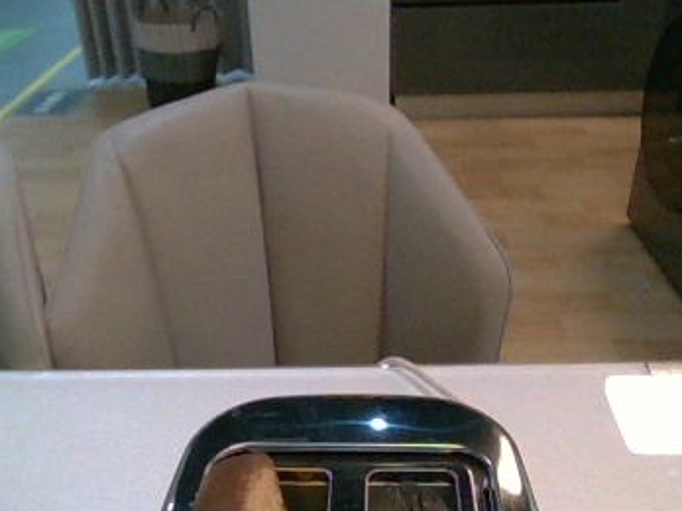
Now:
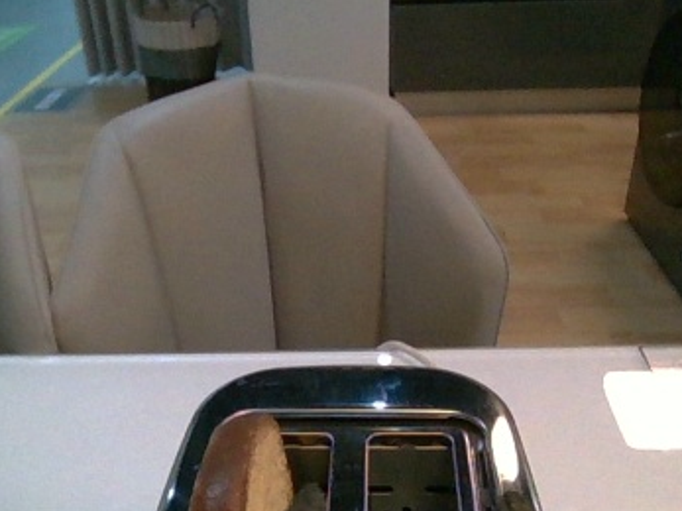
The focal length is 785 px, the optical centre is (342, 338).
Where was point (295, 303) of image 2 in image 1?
[295, 315]
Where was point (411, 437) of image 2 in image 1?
[413, 473]
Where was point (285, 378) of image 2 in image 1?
[282, 408]
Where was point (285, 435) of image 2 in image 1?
[281, 471]
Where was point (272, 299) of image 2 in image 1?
[271, 311]
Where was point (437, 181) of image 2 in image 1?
[439, 192]
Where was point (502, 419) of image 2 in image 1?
[506, 451]
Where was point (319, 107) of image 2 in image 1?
[319, 116]
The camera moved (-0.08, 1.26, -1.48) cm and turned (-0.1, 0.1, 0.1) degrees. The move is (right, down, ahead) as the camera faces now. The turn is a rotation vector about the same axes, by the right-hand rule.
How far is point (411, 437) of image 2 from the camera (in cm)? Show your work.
Match in image 1: (413, 473)
Lens distortion: small
Corrected for the turn = (413, 473) rotated by (0.1, -0.1, -0.1) degrees = (412, 471)
Disparity in y = 471 - 437 = 34 px
Pixels from centre = 471 - 338 = 133 px
Depth = (focal length · move down - pixels from centre · move ahead) / disparity = (785 · 1.26 - 133 · (-1.48)) / 34 = (989.1 - (-196.84)) / 34 = 1185.94 / 34 = 34.9 cm
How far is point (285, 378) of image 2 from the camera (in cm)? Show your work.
Match in image 1: (282, 408)
Lens distortion: small
Corrected for the turn = (282, 408) rotated by (0.1, -0.1, -0.1) degrees = (281, 407)
Disparity in y = 407 - 378 = 29 px
Pixels from centre = 407 - 338 = 69 px
Depth = (focal length · move down - pixels from centre · move ahead) / disparity = (785 · 1.26 - 69 · (-1.48)) / 29 = (989.1 - (-102.12)) / 29 = 1091.22 / 29 = 37.6 cm
